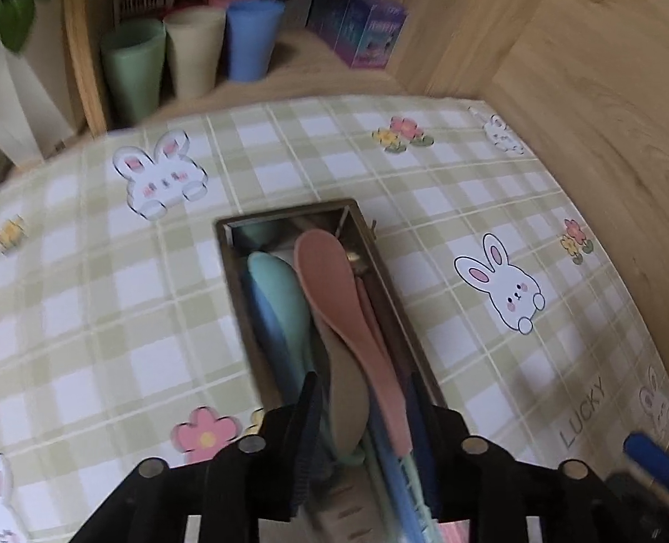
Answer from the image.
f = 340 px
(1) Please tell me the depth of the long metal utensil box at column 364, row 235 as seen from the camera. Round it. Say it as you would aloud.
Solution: twenty-two centimetres
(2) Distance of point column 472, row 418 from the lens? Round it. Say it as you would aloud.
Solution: twenty-one centimetres
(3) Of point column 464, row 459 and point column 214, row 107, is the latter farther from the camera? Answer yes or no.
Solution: yes
